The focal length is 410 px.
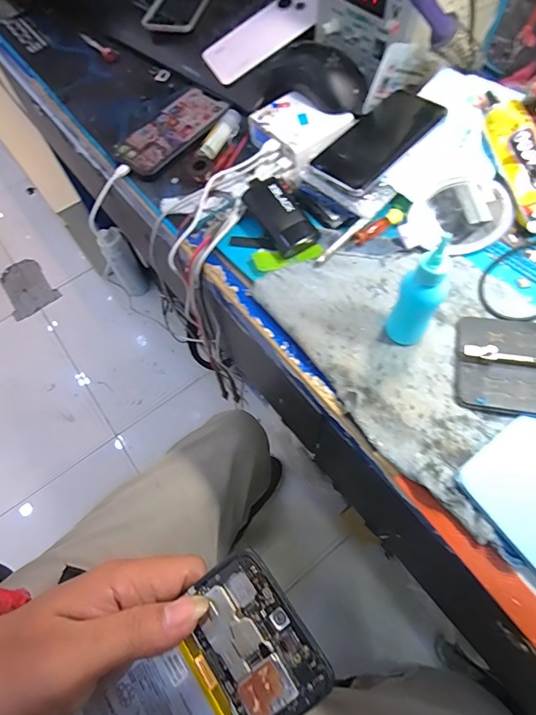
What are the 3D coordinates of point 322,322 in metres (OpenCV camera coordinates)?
(0.052, -0.033, 0.389)

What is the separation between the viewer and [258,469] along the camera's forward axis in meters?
0.597

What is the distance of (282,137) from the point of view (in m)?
0.466

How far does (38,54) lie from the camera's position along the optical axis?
26.70 inches

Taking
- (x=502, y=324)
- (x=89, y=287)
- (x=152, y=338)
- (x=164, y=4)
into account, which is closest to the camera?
(x=502, y=324)

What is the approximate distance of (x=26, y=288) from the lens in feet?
4.791

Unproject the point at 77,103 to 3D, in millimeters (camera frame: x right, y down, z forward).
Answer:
(-275, -367, 589)

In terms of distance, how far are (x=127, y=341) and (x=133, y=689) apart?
123.8 centimetres

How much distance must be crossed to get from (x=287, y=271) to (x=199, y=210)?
0.434 ft

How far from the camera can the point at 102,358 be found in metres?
1.361

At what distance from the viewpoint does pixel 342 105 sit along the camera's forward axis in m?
0.483

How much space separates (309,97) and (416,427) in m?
0.418

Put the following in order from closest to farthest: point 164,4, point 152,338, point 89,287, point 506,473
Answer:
point 506,473, point 164,4, point 152,338, point 89,287

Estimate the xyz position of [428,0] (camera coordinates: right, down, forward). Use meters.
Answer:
(0.153, -0.340, 0.388)

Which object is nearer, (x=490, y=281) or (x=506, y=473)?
(x=506, y=473)

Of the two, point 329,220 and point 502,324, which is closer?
point 502,324

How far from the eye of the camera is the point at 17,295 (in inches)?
57.01

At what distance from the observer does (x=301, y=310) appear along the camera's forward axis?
39.6 centimetres

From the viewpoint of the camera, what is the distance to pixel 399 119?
0.491 metres

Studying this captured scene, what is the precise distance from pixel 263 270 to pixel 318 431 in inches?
9.37

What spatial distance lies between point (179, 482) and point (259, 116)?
46.7 centimetres

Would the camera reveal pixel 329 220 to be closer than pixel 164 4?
Yes

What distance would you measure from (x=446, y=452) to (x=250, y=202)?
0.315 metres
